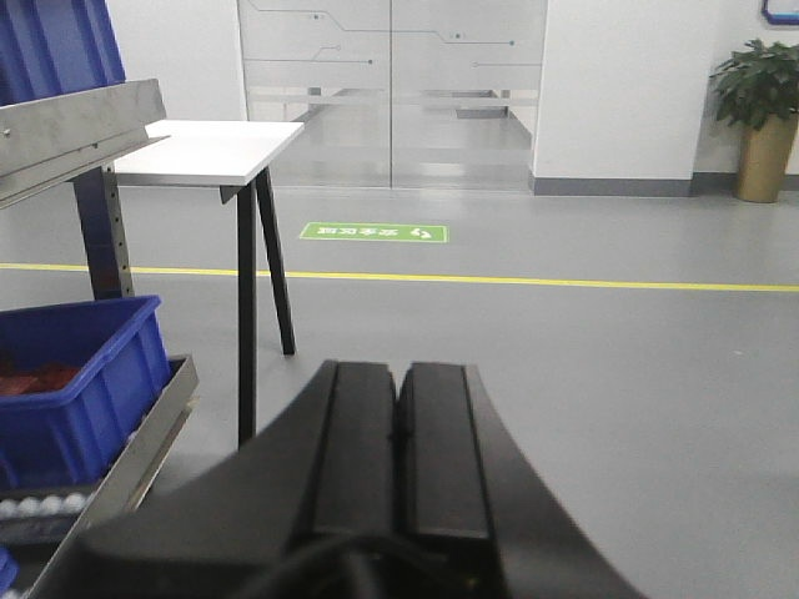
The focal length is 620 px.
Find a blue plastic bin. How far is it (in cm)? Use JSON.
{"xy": [63, 437], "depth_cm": 91.3}
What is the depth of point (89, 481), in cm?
93.9
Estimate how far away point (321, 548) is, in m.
0.070
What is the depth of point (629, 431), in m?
1.590
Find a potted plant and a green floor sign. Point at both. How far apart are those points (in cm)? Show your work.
Potted plant: at (758, 80), depth: about 339.9 cm
Green floor sign: at (353, 231), depth: about 312.1 cm
Offset across the image: about 235.9 cm
Depth offset = 339.9 - 312.1 = 27.8 cm
Distance = sqrt(offset across the image^2 + depth offset^2) = sqrt(235.9^2 + 27.8^2) = 237.5 cm
